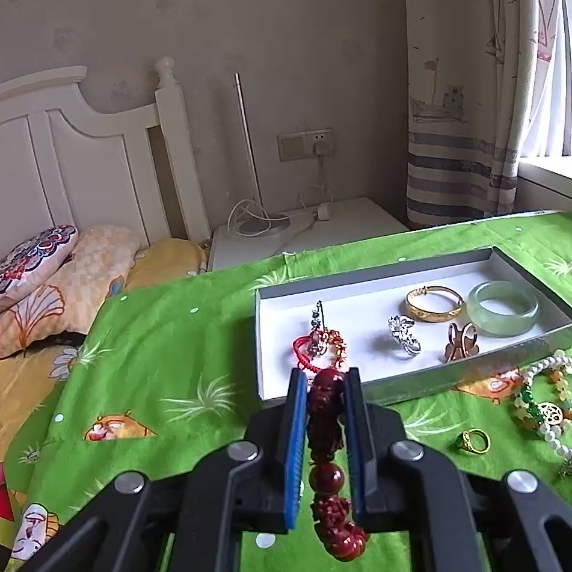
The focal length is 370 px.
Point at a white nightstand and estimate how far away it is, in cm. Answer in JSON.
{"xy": [355, 220], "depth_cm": 105.3}
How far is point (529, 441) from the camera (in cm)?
22.7
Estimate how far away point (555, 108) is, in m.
0.68
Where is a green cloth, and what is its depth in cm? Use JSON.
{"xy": [168, 356], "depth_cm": 36.3}
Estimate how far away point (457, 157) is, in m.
0.87
